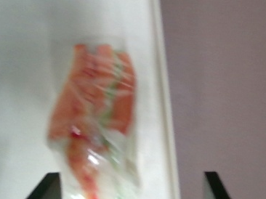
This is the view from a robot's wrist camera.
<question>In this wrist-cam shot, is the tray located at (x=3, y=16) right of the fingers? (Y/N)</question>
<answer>N</answer>
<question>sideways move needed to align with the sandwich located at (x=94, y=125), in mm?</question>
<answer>left: 33 millimeters</answer>
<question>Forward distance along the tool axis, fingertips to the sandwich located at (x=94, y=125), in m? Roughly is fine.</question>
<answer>0.05 meters</answer>
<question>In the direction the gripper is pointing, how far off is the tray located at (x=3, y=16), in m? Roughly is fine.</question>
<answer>0.08 meters</answer>
